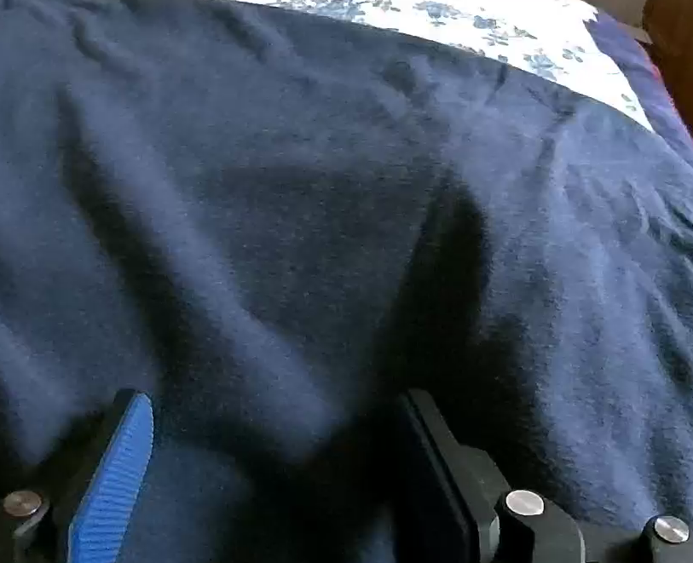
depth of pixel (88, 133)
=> 17.7 cm.
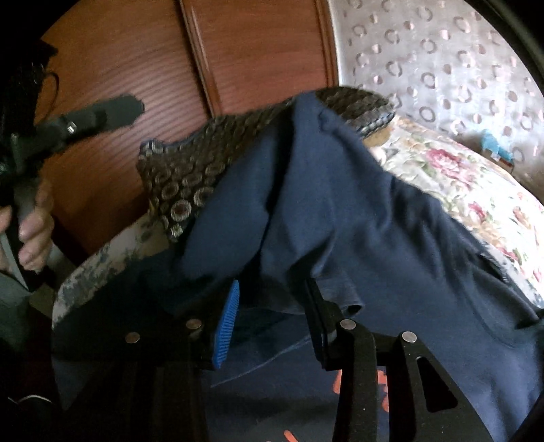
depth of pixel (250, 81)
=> 55.4 cm.
